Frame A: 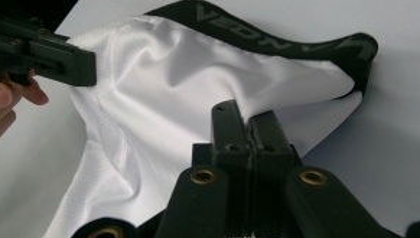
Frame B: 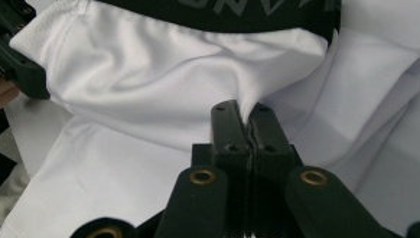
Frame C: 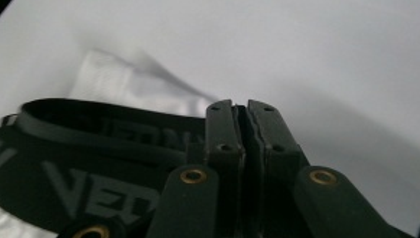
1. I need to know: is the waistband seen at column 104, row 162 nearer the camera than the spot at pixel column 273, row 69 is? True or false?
true
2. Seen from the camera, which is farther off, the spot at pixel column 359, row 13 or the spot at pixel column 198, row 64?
the spot at pixel column 198, row 64
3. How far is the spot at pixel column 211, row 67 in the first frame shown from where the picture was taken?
5.4 in
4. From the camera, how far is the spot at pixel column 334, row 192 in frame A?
2.7 in
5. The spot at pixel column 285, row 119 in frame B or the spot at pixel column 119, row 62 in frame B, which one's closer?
the spot at pixel column 285, row 119 in frame B
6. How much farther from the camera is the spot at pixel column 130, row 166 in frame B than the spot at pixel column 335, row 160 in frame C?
2.6 in
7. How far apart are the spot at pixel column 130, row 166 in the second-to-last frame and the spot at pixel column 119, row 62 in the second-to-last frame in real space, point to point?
2.9 in
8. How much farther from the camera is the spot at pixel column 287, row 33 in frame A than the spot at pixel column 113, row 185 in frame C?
4.9 in
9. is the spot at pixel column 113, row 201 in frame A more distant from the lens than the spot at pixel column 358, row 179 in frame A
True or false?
true
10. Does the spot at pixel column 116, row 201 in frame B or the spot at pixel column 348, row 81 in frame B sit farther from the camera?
the spot at pixel column 116, row 201 in frame B
